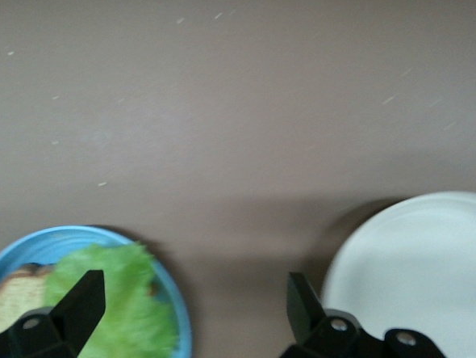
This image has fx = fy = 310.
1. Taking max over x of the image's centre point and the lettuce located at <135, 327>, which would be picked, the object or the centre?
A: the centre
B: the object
A: the centre
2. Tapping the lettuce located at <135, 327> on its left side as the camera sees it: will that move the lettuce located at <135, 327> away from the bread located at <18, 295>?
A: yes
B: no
A: yes
